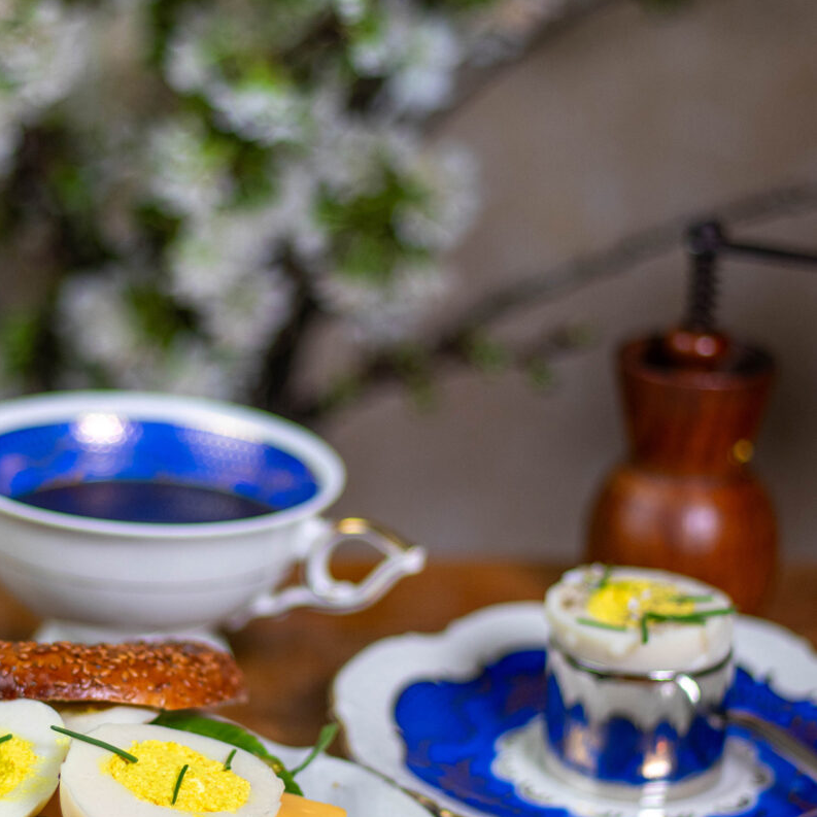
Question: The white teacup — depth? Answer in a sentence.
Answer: As far as I can tell, the white teacup is 59.9 cm from the camera.

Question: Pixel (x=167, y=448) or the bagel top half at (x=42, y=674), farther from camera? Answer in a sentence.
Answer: Comparing the bagel top half at (x=42, y=674) and pixel (x=167, y=448), the more distant object is pixel (x=167, y=448).

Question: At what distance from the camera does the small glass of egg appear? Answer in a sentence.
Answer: As far as I can tell, the small glass of egg is 56.7 cm from the camera.

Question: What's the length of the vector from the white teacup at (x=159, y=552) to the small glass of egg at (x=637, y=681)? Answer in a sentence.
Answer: The straight-line distance between the white teacup at (x=159, y=552) and the small glass of egg at (x=637, y=681) is 12.6 cm.

